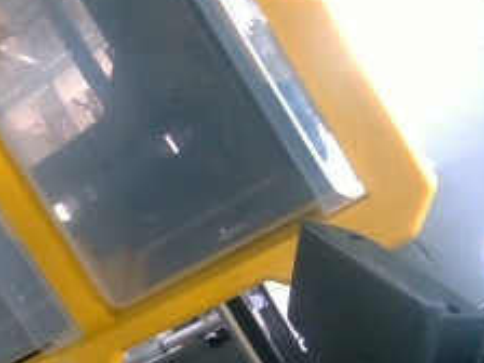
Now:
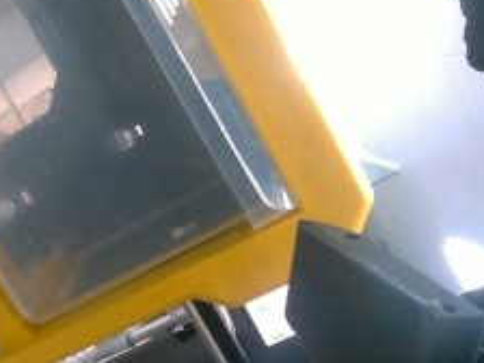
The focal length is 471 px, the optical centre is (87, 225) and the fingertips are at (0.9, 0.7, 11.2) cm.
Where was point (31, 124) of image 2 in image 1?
[85, 130]
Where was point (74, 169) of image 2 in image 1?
[134, 169]
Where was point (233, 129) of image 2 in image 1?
[306, 125]
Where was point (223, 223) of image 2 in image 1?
[293, 211]
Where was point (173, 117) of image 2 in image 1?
[241, 118]
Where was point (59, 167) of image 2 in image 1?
[117, 167]
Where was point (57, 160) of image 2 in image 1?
[114, 162]
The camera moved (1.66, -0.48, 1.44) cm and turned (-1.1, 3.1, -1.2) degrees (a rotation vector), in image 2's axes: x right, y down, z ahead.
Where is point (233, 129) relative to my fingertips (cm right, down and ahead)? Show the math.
In image 1: (306, 125)
Lens distortion: small
Without the rotation = (306, 125) rotated by (1.1, -3.1, 1.2) degrees = (279, 122)
Disparity in x = 279 - 233 = 46 px
Pixels from centre = 279 - 87 = 192 px
Depth = (focal length * move right - pixels from centre * move ahead) / disparity = (471 * 1.66 - 192 * 1.44) / 46 = (781.86 - 276.48) / 46 = 505.38 / 46 = 11.0 cm
Right of the camera = (x - centre x) * depth / focal length = (233 - 87) * 11.0 / 471 = 3.4 cm
Down from the camera = (y - centre y) * depth / focal length = (129 - 225) * 11.0 / 471 = -2.2 cm
From the fingertips = (right, down, depth) - fingertips = (3.4, -2.2, 11.0) - (0.9, 0.7, 11.2) = (2.5, -2.9, -0.2) cm
Would the fingertips close on that exact spot? no
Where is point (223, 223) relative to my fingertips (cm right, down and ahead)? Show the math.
In image 1: (293, 211)
Lens distortion: small
Without the rotation = (293, 211) rotated by (1.1, -3.1, 1.2) degrees = (264, 206)
Disparity in x = 264 - 223 = 41 px
Pixels from centre = 264 - 87 = 177 px
Depth = (focal length * move right - pixels from centre * move ahead) / disparity = (471 * 1.66 - 177 * 1.44) / 41 = (781.86 - 254.88) / 41 = 526.98 / 41 = 12.9 cm
Right of the camera = (x - centre x) * depth / focal length = (223 - 87) * 12.9 / 471 = 3.7 cm
Down from the camera = (y - centre y) * depth / focal length = (223 - 225) * 12.9 / 471 = -0.1 cm
From the fingertips = (right, down, depth) - fingertips = (3.7, -0.1, 12.9) - (0.9, 0.7, 11.2) = (2.8, -0.8, 1.7) cm
Would the fingertips close on that exact spot? no
